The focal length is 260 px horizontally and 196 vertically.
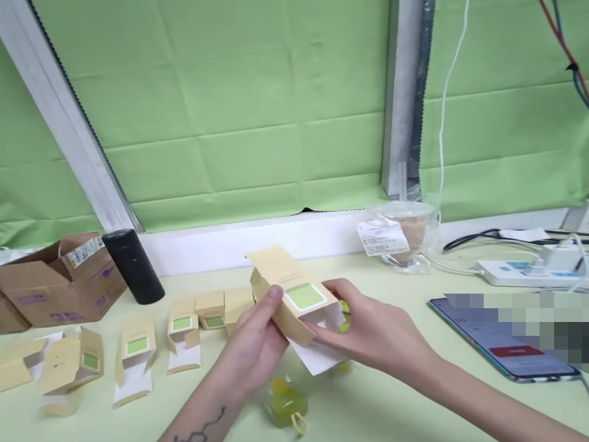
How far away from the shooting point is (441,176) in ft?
2.191

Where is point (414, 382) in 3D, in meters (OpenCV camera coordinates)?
(0.095, 0.175, 0.231)

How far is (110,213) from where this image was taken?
0.607 m

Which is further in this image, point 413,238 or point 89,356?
point 413,238

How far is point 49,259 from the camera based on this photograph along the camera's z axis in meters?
0.520

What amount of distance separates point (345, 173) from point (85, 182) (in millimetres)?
670

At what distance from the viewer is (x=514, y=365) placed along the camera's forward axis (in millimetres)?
385

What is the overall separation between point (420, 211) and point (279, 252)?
37.1cm

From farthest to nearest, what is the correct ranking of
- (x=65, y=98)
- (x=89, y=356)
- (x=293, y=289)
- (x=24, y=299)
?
(x=65, y=98), (x=24, y=299), (x=89, y=356), (x=293, y=289)

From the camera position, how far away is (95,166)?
0.543 m

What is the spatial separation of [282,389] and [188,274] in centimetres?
43.2

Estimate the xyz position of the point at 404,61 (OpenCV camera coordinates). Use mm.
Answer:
(220, -434, 590)

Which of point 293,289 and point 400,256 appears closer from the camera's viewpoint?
point 293,289

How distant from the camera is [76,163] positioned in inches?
20.86

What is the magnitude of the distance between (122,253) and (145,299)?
0.164 metres

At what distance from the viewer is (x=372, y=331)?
24.7cm

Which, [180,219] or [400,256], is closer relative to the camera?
[400,256]

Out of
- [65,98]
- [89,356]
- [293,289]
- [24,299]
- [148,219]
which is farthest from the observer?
[148,219]

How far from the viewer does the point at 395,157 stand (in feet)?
2.297

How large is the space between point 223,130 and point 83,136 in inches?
12.62

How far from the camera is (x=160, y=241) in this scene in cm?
60.1

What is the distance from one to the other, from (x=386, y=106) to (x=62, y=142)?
0.752 metres

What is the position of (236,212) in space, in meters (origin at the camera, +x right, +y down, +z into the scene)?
(-0.170, -0.033, 0.739)
